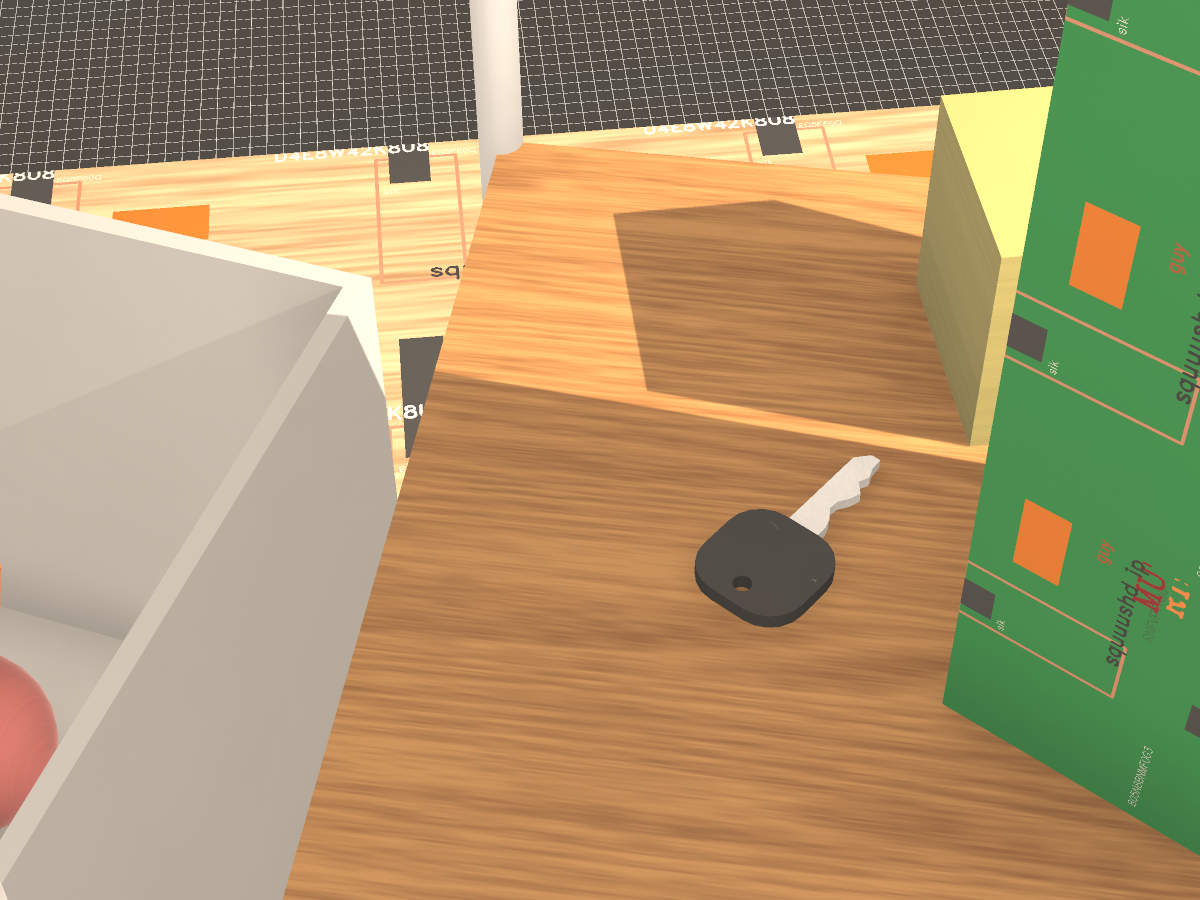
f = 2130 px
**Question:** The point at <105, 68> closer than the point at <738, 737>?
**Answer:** no

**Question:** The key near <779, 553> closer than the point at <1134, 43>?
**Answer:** no

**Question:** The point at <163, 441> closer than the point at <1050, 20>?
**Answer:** yes

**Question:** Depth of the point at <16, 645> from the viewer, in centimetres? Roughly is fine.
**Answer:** It's about 82 centimetres away.

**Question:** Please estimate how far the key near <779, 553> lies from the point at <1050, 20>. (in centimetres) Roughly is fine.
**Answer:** That's roughly 202 centimetres.

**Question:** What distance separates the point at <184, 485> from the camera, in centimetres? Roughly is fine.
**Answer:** About 74 centimetres from the camera.

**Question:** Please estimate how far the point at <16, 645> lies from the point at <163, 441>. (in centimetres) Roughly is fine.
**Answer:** 15 centimetres or so.

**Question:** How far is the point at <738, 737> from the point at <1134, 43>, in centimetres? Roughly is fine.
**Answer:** Close to 17 centimetres.

